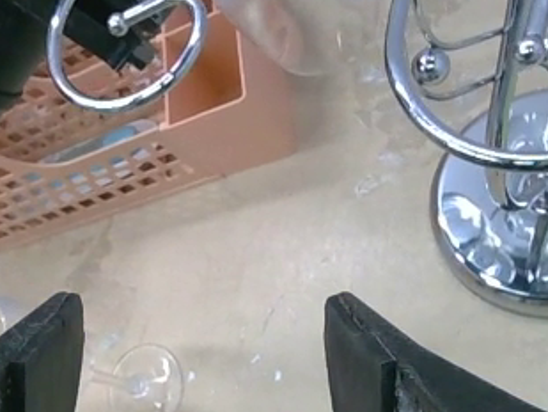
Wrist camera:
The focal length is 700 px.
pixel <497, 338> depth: 43.9 cm
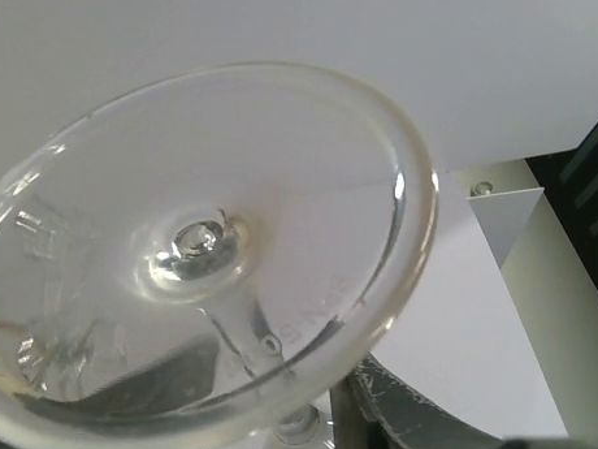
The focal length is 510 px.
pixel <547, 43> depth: 78.7 cm
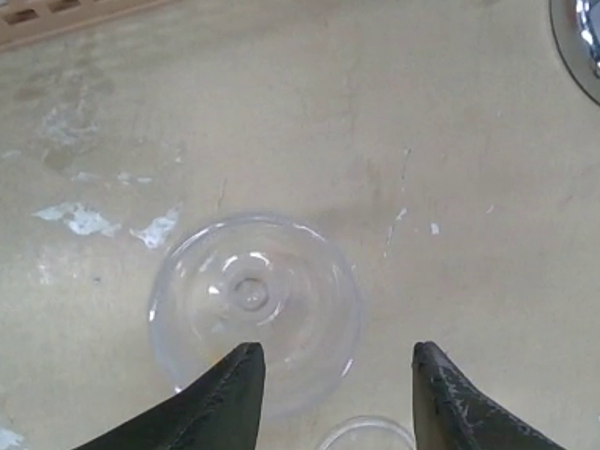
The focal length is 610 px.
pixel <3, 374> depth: 33.1 cm
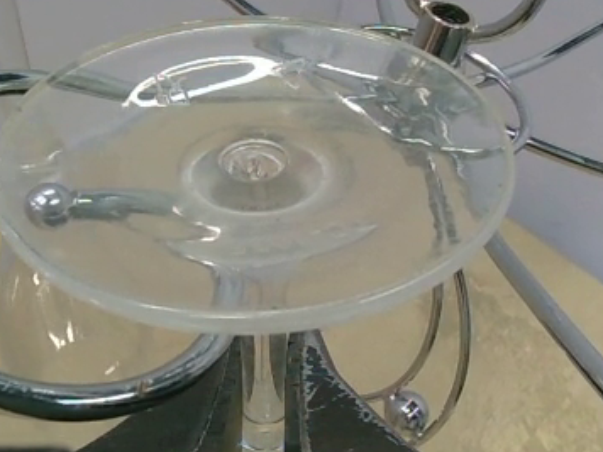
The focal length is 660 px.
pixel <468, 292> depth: 57.5 cm
